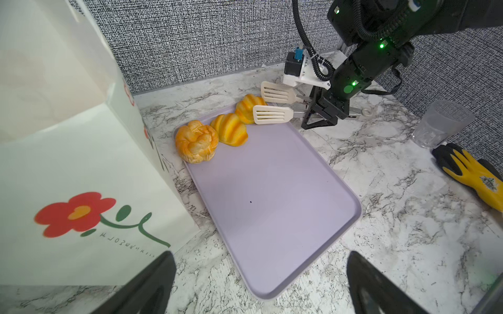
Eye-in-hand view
Question: What's the minimum gripper opening that fits around the lilac tray?
Answer: approximately 270 mm

Question: Teleop here, how wide is the round bun so I can set the jaws?
Answer: approximately 84 mm

Question: How far from the camera would you say the round bun is?
Answer: approximately 347 mm

Question: If I'm looking through this camera, how far away is the white paper bag?
Answer: approximately 94 mm

